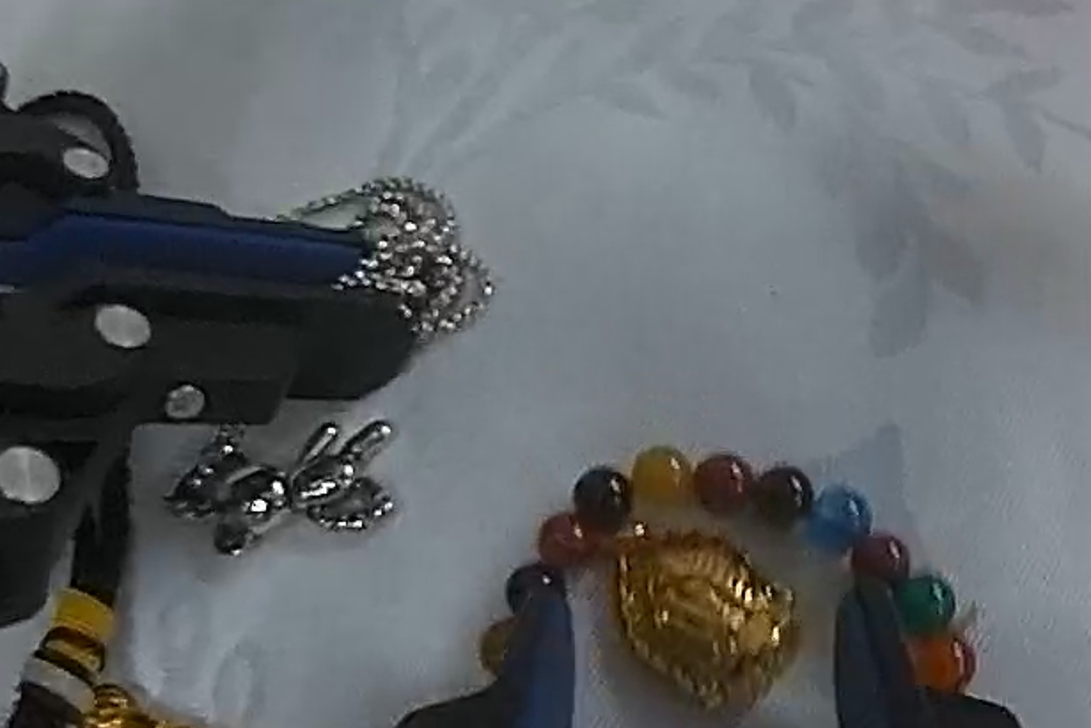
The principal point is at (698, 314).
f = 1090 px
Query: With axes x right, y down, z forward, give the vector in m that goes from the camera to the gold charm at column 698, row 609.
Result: 0.000, 0.034, 0.130
